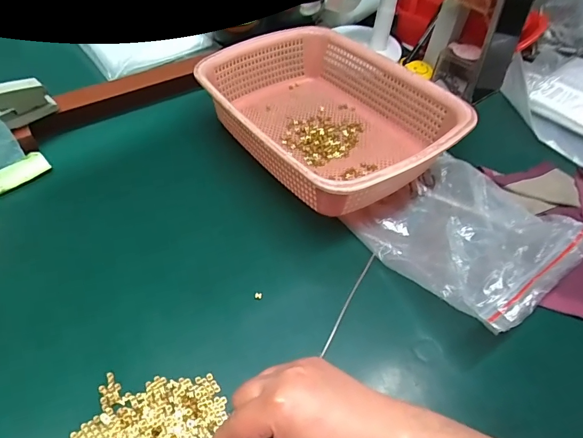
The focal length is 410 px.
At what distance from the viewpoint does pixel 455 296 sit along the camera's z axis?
1.168 feet

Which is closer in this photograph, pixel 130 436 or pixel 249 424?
pixel 249 424

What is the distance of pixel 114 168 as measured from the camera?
0.49 meters

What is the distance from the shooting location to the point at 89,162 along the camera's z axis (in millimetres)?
492

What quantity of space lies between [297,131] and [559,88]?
385mm

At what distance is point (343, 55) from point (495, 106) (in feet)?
0.86

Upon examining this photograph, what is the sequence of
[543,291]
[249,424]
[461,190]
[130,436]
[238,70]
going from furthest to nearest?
[238,70] → [461,190] → [543,291] → [130,436] → [249,424]

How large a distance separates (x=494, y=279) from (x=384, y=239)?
0.11 meters

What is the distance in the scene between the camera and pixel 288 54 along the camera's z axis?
599 mm

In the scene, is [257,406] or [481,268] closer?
[257,406]

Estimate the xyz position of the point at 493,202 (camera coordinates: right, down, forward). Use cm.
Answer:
(22.1, -1.9, 46.8)

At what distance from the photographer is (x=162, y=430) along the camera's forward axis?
30.2 centimetres

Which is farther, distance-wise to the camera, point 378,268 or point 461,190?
point 461,190

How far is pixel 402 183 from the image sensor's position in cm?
47.9

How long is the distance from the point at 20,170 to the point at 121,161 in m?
0.12

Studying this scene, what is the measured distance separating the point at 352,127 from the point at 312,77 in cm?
12.3

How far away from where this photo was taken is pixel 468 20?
0.64m

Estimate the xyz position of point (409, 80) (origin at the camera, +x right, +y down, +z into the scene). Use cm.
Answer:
(14.5, -17.1, 52.2)

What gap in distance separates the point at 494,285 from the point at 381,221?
0.13 meters

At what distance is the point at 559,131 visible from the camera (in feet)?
1.96

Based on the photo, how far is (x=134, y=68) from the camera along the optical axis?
60.3 centimetres

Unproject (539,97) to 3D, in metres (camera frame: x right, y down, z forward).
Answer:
(0.358, -0.176, 0.624)

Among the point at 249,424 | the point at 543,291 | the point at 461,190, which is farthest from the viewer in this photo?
the point at 461,190
